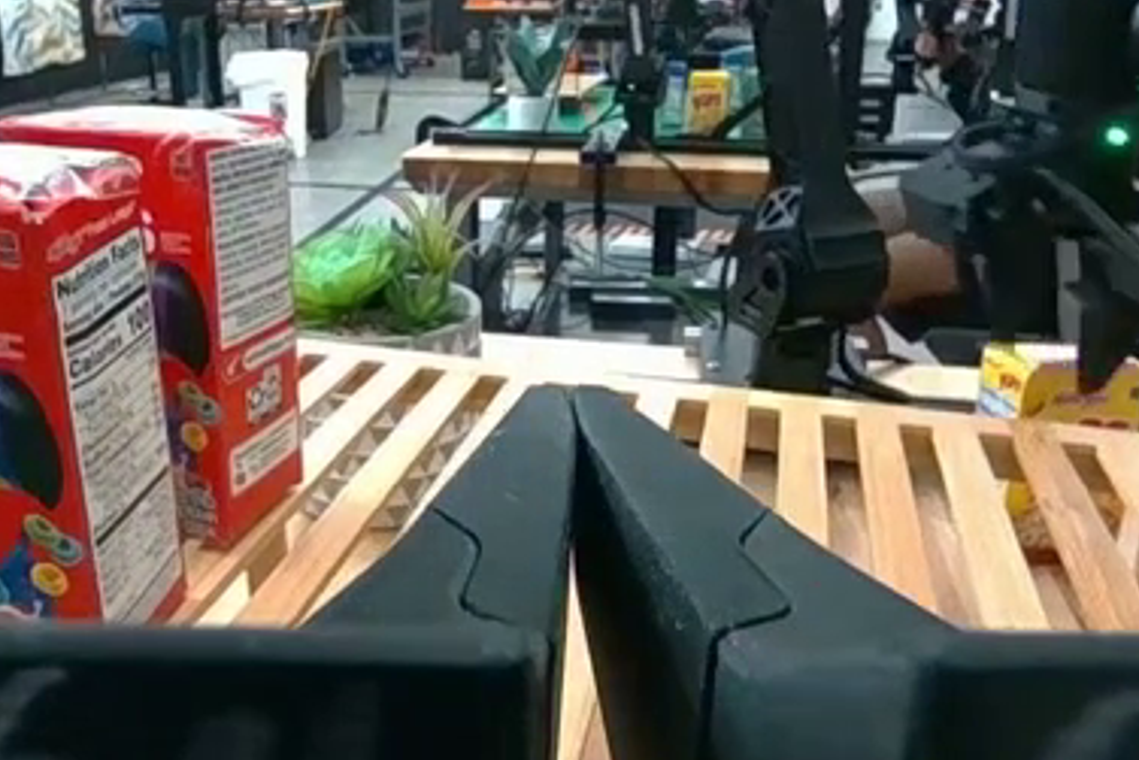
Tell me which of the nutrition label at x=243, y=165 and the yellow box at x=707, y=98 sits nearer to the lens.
nutrition label
